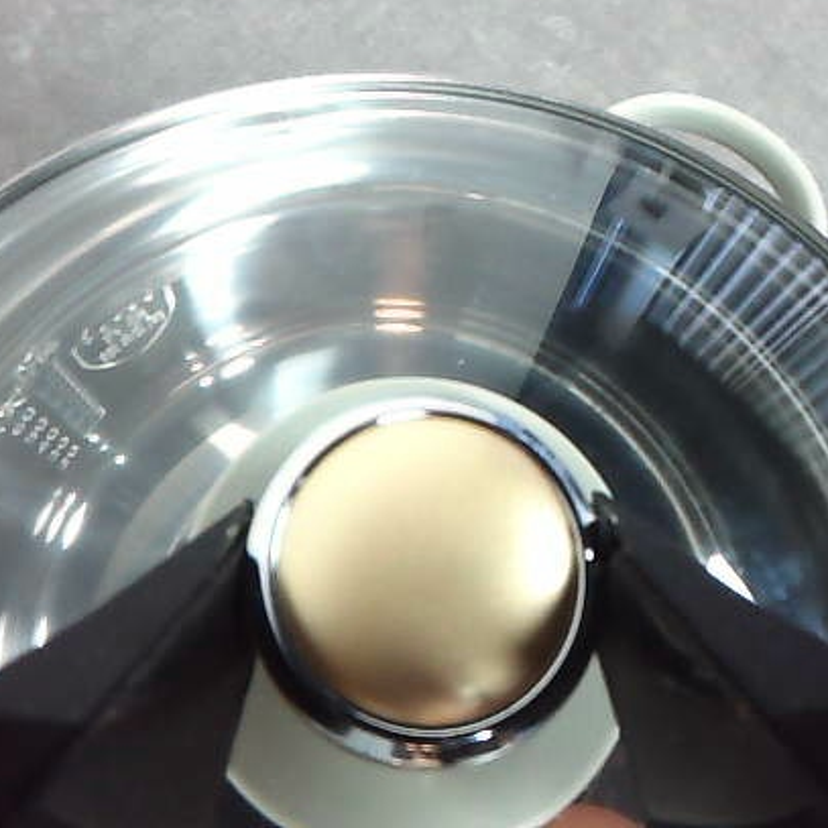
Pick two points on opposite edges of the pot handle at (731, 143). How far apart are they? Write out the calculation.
Physical span ≈ 5.1 cm
Opposite edges: (645, 94), (820, 194)
Apparent span = √((820 − 645)² + (194 − 94)²) = 202 px
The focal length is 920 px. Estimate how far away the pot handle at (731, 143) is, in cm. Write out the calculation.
Distance from the camera = focal length × physical span / apparent span = 920 × 5.1 / 202 = 23.2 cm
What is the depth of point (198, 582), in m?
0.102
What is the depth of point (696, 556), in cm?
24.7
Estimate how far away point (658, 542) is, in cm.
11.3
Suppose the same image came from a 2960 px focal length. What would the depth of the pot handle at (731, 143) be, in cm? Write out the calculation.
Distance from the camera = focal length × physical span / apparent span = 2960 × 5.1 / 202 = 74.7 cm
